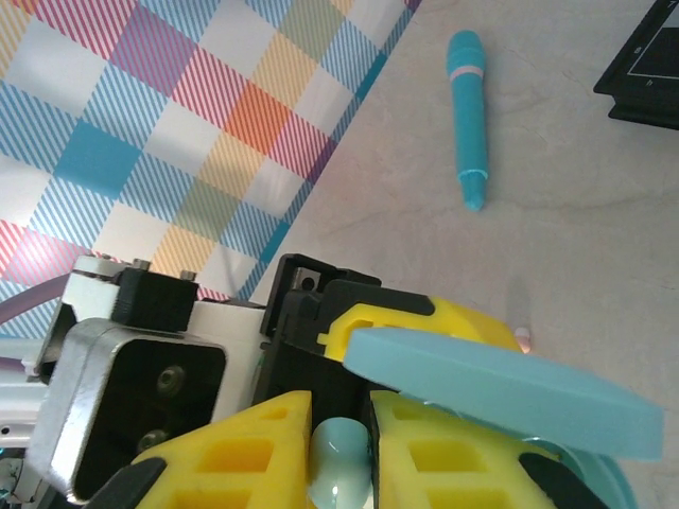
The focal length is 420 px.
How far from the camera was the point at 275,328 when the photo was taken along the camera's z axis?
0.162 meters

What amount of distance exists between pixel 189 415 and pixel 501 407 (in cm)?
9.1

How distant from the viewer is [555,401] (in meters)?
0.062

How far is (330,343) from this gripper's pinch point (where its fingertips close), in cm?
4.0

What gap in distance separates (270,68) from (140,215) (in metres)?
0.311

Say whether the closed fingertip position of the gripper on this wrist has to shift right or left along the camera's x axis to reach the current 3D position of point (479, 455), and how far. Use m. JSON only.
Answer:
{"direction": "right", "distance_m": 0.021}

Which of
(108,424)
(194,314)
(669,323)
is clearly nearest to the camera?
(108,424)

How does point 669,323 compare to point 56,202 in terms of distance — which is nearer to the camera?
point 669,323

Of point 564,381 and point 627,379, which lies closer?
point 564,381

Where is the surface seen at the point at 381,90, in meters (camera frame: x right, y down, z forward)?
(0.075, -0.263, 0.662)

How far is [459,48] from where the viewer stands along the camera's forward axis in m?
0.493

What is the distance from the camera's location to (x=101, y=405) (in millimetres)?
99

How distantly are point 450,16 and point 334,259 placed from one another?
1.277 ft

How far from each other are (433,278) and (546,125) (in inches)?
7.56

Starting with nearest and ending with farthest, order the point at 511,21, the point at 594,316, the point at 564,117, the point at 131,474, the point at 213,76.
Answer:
the point at 131,474 < the point at 594,316 < the point at 564,117 < the point at 511,21 < the point at 213,76

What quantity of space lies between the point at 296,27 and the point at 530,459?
71.6cm

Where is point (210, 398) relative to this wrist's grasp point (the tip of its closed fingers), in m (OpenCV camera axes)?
(-0.039, 0.008, 0.034)

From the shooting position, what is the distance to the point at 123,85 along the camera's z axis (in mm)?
575

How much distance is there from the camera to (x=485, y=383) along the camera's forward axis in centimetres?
6.6

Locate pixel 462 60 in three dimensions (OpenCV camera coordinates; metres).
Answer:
(0.149, -0.228, 0.485)

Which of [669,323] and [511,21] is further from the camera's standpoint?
[511,21]

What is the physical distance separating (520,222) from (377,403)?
1.204ft

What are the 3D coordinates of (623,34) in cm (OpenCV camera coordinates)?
(27.4, -21.0, 39.2)

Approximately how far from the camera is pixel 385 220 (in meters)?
0.544

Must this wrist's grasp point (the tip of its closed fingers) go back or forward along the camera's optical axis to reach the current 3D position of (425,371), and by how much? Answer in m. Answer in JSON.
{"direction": "back", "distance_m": 0.021}

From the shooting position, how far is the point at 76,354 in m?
0.107

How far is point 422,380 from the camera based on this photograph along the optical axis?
0.237ft
